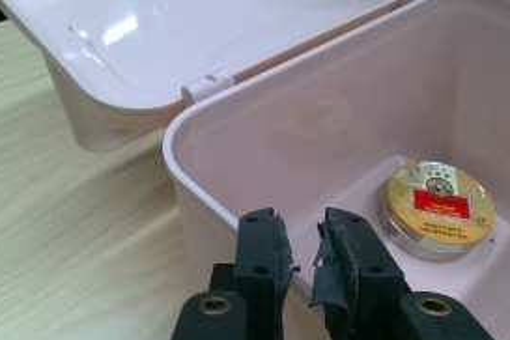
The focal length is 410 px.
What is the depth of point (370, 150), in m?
0.286
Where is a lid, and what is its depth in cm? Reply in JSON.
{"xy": [135, 49], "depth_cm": 24.1}
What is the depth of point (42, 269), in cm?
24.5
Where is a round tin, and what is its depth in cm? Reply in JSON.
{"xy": [438, 210], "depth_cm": 25.9}
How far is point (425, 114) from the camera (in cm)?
28.4
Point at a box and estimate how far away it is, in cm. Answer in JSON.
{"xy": [473, 85], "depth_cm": 25.7}
